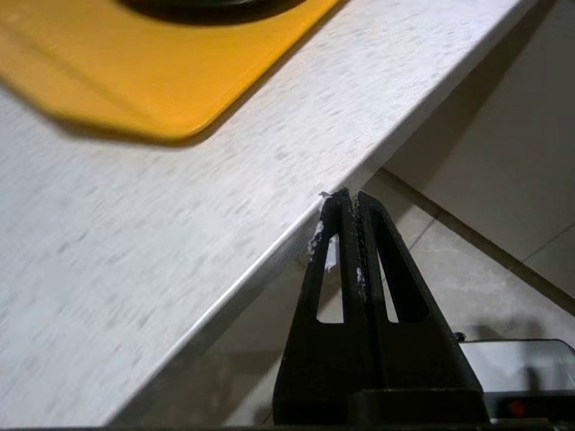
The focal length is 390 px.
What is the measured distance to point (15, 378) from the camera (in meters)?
0.20

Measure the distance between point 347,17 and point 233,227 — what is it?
18.3 centimetres

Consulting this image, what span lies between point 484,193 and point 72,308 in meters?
0.89

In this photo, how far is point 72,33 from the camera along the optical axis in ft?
0.98

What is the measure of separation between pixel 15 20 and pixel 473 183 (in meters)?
0.87

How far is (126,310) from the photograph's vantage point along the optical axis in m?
0.21

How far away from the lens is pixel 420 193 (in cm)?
116.9

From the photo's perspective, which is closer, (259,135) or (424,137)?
(259,135)

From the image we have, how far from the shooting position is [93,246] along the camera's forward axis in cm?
22.7

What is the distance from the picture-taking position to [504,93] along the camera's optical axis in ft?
2.16

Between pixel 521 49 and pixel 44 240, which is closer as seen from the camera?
pixel 44 240

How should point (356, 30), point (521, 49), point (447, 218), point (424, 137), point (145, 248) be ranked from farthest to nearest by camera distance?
point (447, 218)
point (424, 137)
point (521, 49)
point (356, 30)
point (145, 248)

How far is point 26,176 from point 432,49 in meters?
0.28

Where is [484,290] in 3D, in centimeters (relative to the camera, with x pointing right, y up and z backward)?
(53.5, -20.2, -101.8)

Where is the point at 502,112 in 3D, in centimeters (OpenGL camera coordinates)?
(39.4, 19.0, -68.9)

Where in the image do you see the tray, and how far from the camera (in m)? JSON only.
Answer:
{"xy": [143, 72], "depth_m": 0.280}

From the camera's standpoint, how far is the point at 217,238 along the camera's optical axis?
0.22 m

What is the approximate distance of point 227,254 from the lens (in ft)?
0.72
